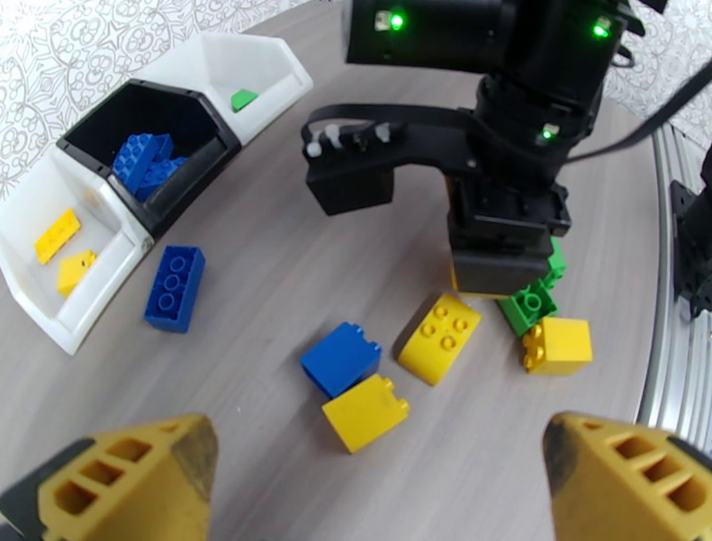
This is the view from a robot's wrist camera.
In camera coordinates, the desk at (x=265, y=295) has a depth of 27.8 cm.
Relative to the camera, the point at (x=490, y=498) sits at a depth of 19.9 cm.
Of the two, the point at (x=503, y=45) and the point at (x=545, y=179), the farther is the point at (x=545, y=179).
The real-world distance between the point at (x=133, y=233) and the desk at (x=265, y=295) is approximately 11.9 cm.
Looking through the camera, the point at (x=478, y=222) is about 17.1 cm away.
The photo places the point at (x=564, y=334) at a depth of 22.7 cm.
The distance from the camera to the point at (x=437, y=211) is 32.3 cm.
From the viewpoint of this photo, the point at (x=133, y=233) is 25.6 cm away.
